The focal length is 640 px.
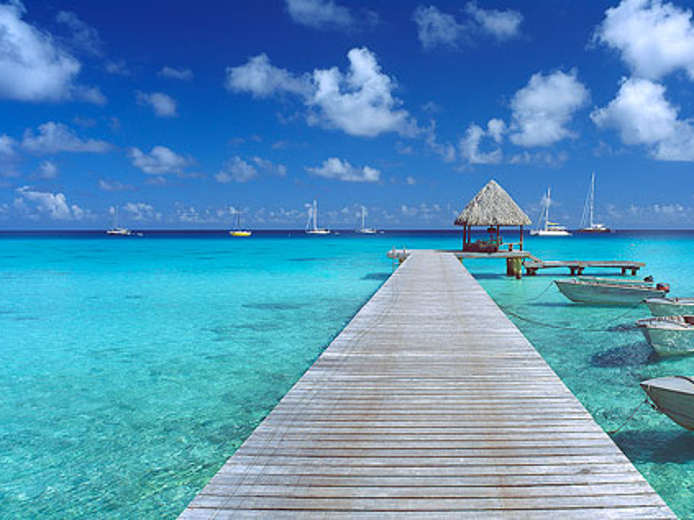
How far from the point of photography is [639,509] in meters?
3.80

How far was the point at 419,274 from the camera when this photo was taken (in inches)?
829

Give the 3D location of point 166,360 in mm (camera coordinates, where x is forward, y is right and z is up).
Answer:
(12947, -3388, -1941)

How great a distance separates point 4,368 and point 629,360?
37.8 ft

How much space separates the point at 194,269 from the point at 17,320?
69.6 feet

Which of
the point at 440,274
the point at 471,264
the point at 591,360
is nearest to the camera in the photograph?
the point at 591,360

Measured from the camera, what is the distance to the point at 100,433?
855 centimetres

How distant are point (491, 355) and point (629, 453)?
85.7 inches

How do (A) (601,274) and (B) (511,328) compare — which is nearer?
(B) (511,328)

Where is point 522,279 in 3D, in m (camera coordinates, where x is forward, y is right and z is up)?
(30.07, 8.62, -0.97)

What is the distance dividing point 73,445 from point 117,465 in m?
1.02

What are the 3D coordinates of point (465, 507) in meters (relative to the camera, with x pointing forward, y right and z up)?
(4.01, 0.77, -1.59)

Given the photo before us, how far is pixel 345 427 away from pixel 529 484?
1.90 m

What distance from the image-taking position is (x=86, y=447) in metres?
8.11

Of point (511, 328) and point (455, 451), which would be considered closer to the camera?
point (455, 451)

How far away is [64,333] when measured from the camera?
54.1ft

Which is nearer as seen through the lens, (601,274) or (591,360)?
(591,360)

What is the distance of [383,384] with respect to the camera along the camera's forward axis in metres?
7.13

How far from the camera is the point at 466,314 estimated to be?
12.1 m

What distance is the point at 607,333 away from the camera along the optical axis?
13.8 meters

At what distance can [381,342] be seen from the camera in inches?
377

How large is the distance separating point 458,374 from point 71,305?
59.3ft

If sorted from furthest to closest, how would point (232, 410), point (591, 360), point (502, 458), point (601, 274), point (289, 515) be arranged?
point (601, 274) → point (591, 360) → point (232, 410) → point (502, 458) → point (289, 515)
